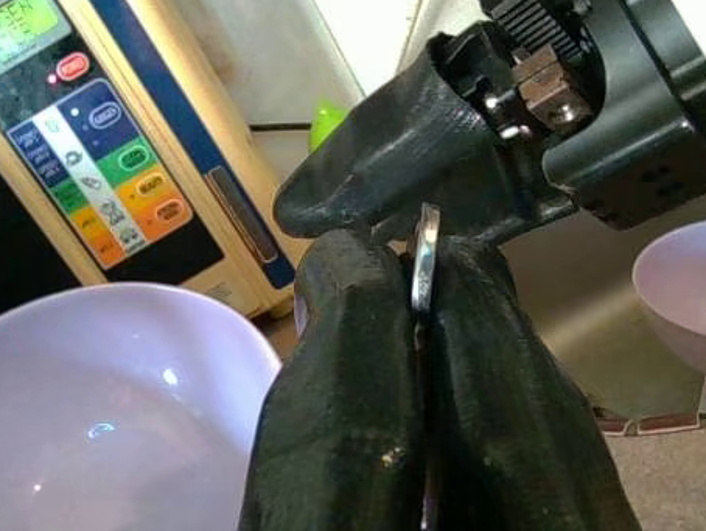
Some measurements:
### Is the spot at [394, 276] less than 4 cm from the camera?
no

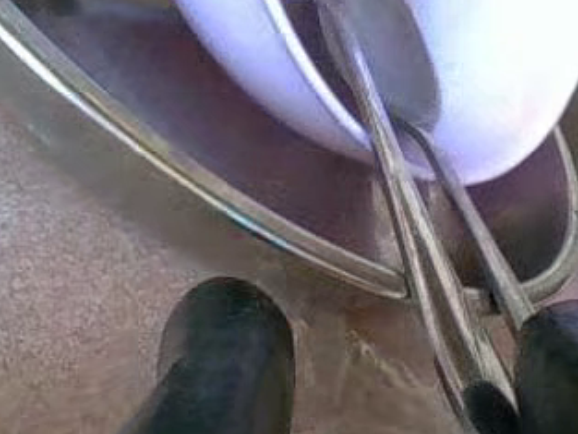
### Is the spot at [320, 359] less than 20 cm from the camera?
yes

